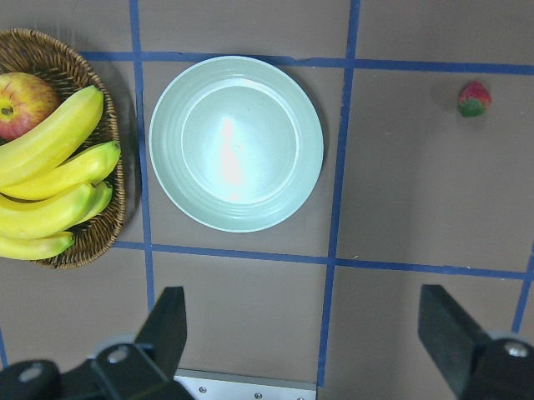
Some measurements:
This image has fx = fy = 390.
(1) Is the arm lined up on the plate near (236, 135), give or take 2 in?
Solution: no
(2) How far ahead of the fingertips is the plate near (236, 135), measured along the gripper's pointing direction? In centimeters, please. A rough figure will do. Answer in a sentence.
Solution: Projected onto the approach axis, the distance from the fingertips to the plate near (236, 135) comes to 30 cm.
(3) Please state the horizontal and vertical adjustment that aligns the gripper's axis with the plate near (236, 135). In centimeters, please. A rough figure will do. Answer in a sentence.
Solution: Move the gripper 6 cm to the left and 5 cm up.
